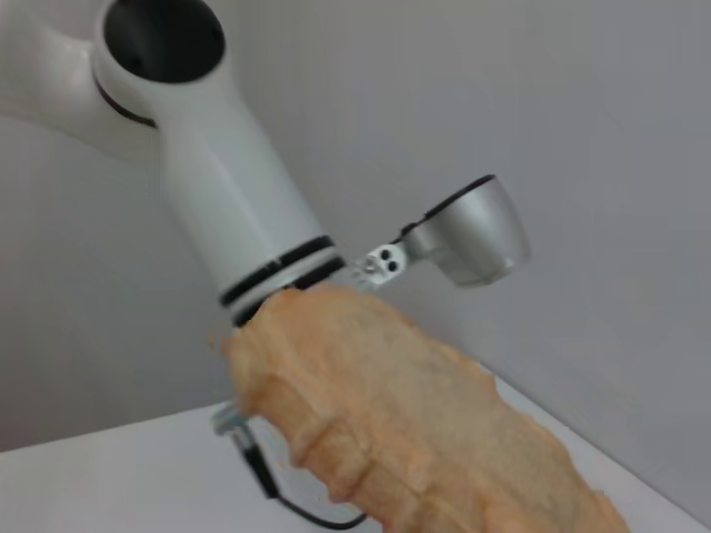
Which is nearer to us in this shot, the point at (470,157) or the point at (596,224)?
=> the point at (596,224)
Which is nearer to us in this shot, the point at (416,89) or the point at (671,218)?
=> the point at (671,218)
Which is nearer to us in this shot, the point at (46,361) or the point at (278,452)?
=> the point at (278,452)
